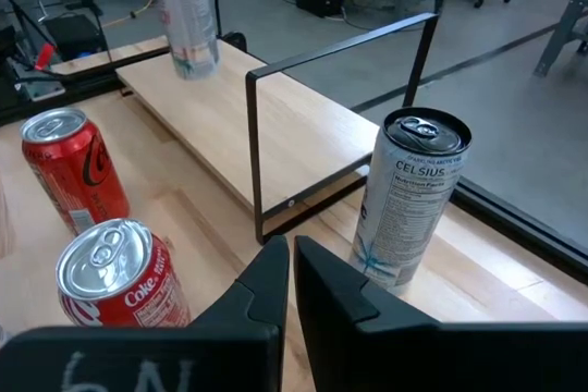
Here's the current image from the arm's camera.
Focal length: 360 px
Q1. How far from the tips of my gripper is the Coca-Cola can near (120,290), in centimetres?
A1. Around 11.9 centimetres to the Coca-Cola can near (120,290).

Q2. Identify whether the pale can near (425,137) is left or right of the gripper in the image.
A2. Pretty sure it's right.

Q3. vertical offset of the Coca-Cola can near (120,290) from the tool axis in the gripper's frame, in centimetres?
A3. Shift 5.7 centimetres down.

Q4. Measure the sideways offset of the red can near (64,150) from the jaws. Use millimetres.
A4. My estimate is 177 millimetres to the left.

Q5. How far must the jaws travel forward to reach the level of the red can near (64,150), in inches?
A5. Roughly 7.6 inches ahead of the tips.

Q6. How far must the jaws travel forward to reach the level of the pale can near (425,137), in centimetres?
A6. About 12.0 centimetres, forward only.

